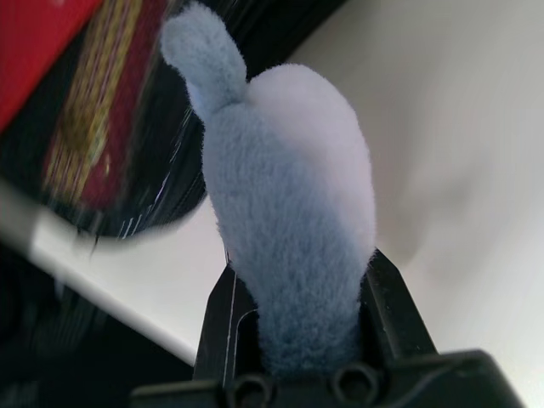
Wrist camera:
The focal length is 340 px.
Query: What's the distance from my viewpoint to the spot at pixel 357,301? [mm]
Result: 61
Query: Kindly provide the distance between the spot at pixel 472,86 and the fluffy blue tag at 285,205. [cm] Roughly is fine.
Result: 9
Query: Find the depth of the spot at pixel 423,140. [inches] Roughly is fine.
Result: 4
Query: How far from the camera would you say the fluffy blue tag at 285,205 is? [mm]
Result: 55
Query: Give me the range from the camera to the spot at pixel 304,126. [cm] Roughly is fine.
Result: 6
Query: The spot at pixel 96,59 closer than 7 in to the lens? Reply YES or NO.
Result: YES
